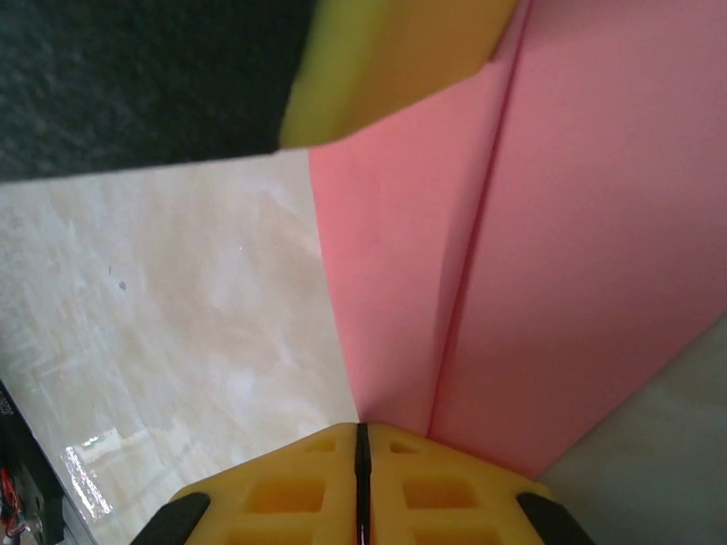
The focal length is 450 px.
How long would a straight line from point <512, 90> to point <534, 123> be (centimeters)?
0.6 cm.

distance from camera to point <126, 489> (centimeters)?
19.8 cm.

What depth would a depth sensor at the camera report for point <512, 90> (centimeters)?
6.2 cm.

Given point <80, 209> and point <425, 357>, return the one closer to the camera.
Point <425, 357>.

what is distance between point <126, 489> and point <425, 357>
(in centimeters)
18.4 cm.

How far does point <397, 250> lie from the point of view of this shot (centimeters)?
8.0 cm.

